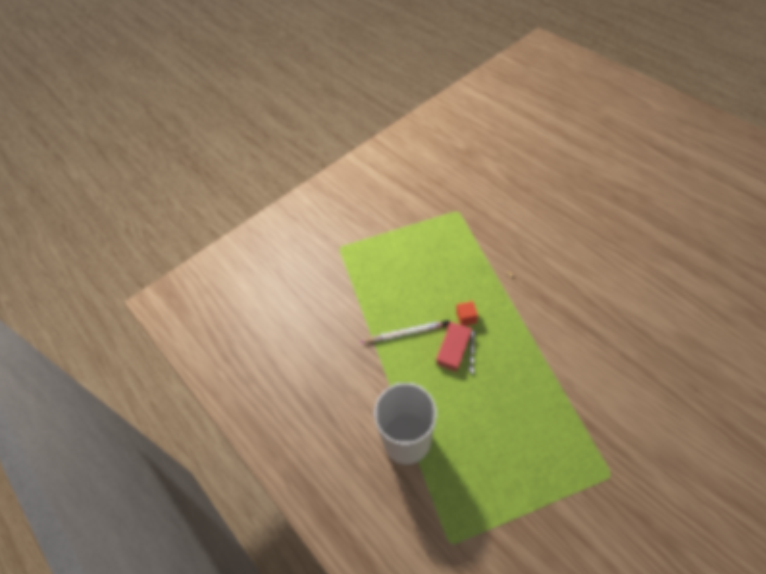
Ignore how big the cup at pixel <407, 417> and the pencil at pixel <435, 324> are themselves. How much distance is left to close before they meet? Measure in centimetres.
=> About 11.7 cm.
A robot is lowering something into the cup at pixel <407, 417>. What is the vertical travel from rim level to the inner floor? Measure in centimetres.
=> About 9.7 cm.
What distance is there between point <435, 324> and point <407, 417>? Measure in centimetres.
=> About 14.9 cm.
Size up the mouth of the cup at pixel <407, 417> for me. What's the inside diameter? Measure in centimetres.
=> About 7.1 cm.
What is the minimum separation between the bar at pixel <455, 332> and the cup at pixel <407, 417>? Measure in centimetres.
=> About 8.3 cm.
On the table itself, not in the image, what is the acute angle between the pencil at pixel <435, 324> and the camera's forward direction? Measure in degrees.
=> About 82 degrees.
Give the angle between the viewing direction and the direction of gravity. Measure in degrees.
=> About 33 degrees.
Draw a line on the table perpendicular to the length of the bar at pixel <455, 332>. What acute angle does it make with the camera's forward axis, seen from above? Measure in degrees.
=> About 67 degrees.
